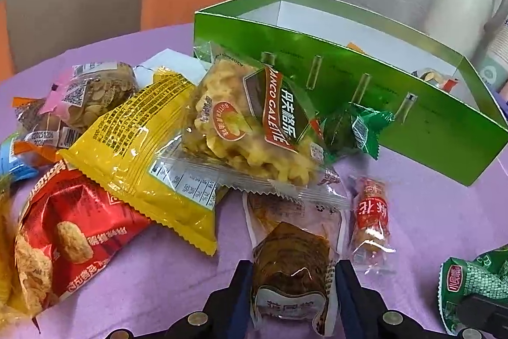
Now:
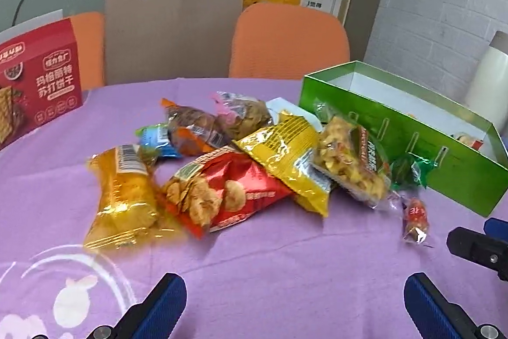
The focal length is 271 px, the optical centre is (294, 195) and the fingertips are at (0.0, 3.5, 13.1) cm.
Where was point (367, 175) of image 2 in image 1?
[277, 152]
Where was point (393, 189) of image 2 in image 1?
[327, 163]
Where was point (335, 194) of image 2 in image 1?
[235, 194]
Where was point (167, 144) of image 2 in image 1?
[19, 161]
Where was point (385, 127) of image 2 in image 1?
[316, 69]
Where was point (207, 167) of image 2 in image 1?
[29, 211]
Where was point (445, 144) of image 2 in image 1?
[411, 90]
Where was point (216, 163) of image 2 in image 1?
[37, 202]
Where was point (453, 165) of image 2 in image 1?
[426, 121]
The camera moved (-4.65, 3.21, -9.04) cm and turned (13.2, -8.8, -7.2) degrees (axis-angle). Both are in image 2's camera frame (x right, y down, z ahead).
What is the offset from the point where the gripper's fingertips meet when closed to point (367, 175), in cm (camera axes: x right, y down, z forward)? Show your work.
In image 1: (277, 152)
Lens distortion: small
With the camera's turn undone = (277, 152) rotated by (-13.2, 8.8, 7.2) degrees = (320, 216)
Parallax in x = 320 - 367 = -47 px
Pixels from centre = 320 - 294 = 26 px
Depth = (focal length × move right - pixels from centre × move ahead) / parallax = (271 × (-4.65) - 26 × (-9.04)) / (-47) = (-1260.15 - (-235.04)) / (-47) = -1025.11 / (-47) = 21.8 cm
Right of the camera ≈ 6.0 cm
Down from the camera ≈ -1.7 cm
Offset = (right, down, depth) - fingertips = (6.0, -1.7, 21.8) - (0.0, 3.5, 13.1) = (6.0, -5.2, 8.7) cm
If I closed now, would that point be between the fingertips? no
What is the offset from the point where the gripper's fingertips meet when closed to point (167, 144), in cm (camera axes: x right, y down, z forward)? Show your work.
In image 1: (19, 161)
Lens distortion: too large to triangulate
Estimated depth ≈ 23.1 cm
Right of the camera ≈ -12.0 cm
Down from the camera ≈ -4.9 cm
Offset = (right, down, depth) - fingertips = (-12.0, -4.9, 23.1) - (0.0, 3.5, 13.1) = (-12.0, -8.4, 10.0) cm
If I closed now, would that point be between the fingertips? no
